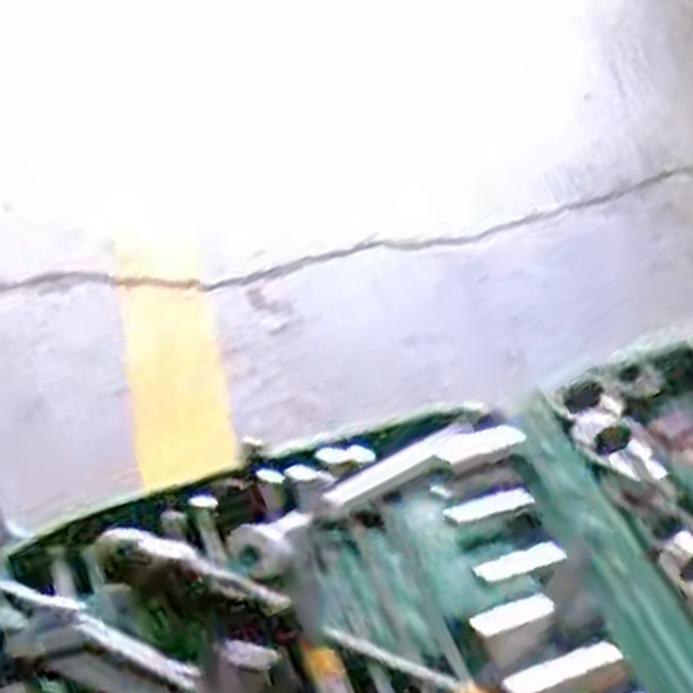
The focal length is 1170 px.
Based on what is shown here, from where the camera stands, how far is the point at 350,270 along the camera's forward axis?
6.509 feet

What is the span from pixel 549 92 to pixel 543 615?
156.4cm

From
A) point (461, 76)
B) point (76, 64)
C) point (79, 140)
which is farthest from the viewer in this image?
point (461, 76)

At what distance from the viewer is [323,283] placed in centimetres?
197.3

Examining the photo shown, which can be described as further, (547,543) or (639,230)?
(639,230)

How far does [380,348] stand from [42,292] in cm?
57.2

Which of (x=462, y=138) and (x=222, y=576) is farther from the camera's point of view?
(x=462, y=138)

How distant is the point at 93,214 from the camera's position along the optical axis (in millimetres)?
1868

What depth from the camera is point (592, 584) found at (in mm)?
626

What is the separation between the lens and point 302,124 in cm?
176.8

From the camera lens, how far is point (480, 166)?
2.066 m

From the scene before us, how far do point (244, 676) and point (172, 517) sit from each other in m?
0.137

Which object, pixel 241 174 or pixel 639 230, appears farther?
pixel 639 230

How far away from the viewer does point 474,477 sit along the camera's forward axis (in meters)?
0.688

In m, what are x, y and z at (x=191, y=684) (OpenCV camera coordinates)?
(-0.078, 0.170, 0.586)

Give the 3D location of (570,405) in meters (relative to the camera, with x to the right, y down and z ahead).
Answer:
(0.137, 0.035, 0.708)

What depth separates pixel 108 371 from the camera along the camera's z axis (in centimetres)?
188.3

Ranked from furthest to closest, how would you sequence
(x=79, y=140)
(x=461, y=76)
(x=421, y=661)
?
(x=461, y=76) → (x=79, y=140) → (x=421, y=661)

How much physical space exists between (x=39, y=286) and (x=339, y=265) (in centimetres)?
50.1

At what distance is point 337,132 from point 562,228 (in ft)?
1.499

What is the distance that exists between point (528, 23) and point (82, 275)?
85.8 cm

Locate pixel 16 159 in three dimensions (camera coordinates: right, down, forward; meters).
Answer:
(-0.453, -0.255, 1.704)

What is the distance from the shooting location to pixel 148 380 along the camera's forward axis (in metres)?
1.859
